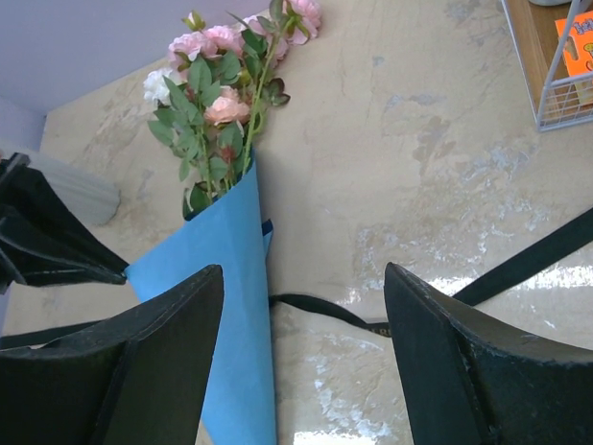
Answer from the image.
How far is it from point (314,352) over to point (573,129)?
a: 90.7 cm
b: 57.0 cm
c: 144.4 cm
d: 35.8 cm

d

What distance is point (106,185) from the camera at?
a: 65.1 cm
b: 139.2 cm
c: 44.5 cm
d: 95.2 cm

a

How far off is point (73,156) from whoever took this picture?
a: 40.0 cm
b: 77.7 cm
c: 151.2 cm
d: 20.6 cm

b

Report the depth value at point (76,104).
a: 83.2 cm
b: 167.3 cm
c: 118.0 cm

a

What is the distance between the camera and point (128,111)?
a: 73.2 cm
b: 125.4 cm

a

Verify: point (458,124) has smaller depth from the camera than point (573,129).
a: No
b: Yes

a

